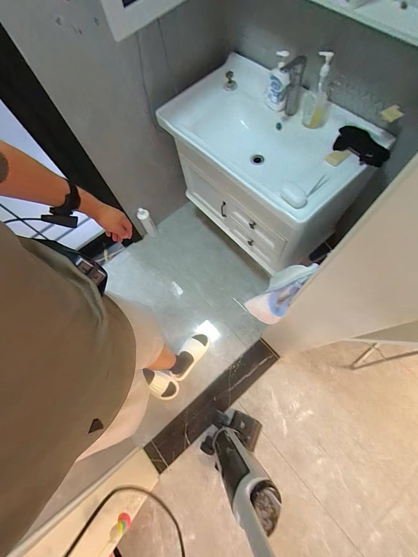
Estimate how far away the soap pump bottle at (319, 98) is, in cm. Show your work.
Edges: (321, 51), (313, 129)
True size ≈ 26.4 cm
Size in the image = √((321 - 313)² + (129 - 51)²) = 78 px
Focal length ≈ 240 px
Depth = focal length · true size / size in the image = 240 · 26.4 / 78 = 81.2 cm
